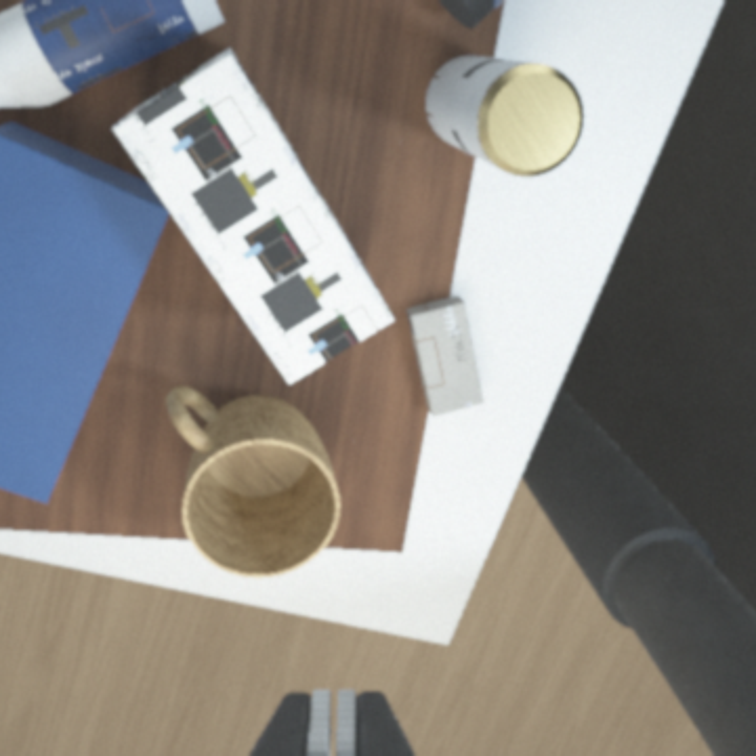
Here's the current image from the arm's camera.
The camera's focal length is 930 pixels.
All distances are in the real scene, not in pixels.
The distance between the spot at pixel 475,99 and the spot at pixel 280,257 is 12.2 cm.
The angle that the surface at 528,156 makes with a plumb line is 90 deg.
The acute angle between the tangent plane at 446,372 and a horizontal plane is 0 deg.
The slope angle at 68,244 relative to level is 0 deg.
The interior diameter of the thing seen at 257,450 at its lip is 8.6 cm.
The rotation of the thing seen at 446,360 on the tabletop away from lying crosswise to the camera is 77 deg.
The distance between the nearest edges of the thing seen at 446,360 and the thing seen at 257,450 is 7.6 cm.
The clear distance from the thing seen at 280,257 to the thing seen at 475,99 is 8.0 cm.
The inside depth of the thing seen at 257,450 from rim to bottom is 8.6 cm.
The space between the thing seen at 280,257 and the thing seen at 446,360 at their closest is 4.0 cm.
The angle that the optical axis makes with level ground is 68 deg.
